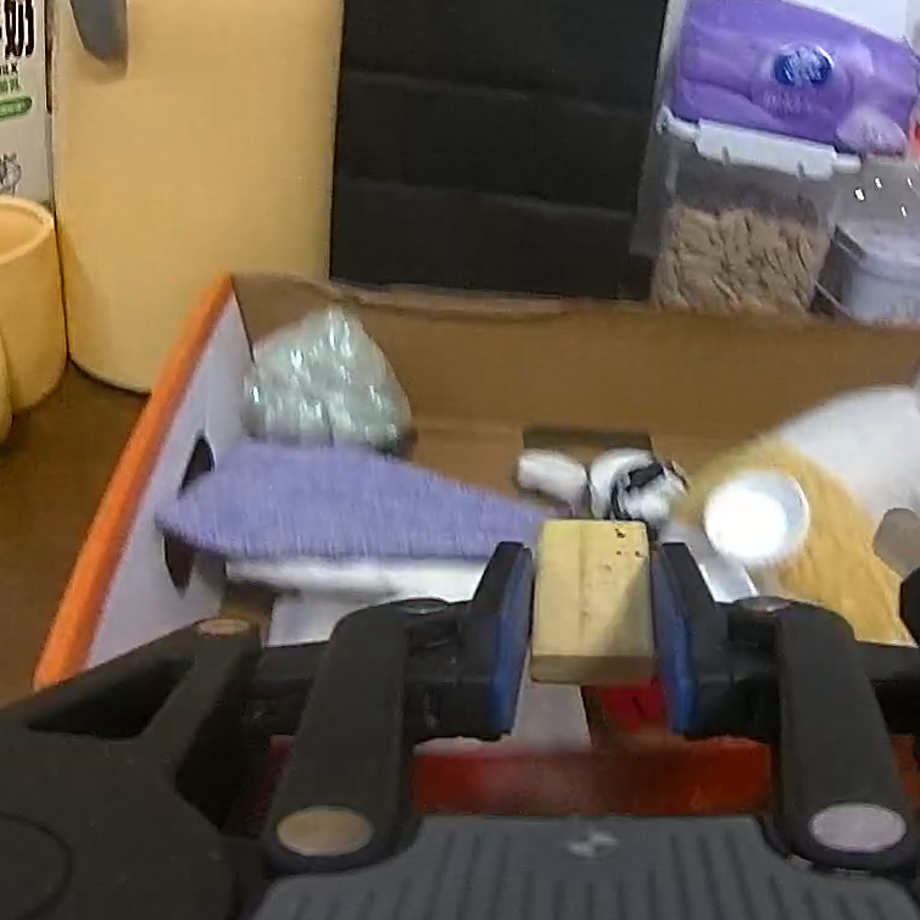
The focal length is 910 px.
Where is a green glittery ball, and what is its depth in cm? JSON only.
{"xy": [322, 382], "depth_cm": 32.9}
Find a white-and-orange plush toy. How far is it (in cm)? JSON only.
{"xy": [846, 479], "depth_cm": 28.1}
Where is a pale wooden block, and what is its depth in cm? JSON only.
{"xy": [592, 601], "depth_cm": 12.9}
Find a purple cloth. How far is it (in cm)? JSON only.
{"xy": [346, 509], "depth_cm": 27.0}
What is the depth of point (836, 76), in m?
0.469
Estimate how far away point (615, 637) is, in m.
0.125
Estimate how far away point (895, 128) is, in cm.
47.9
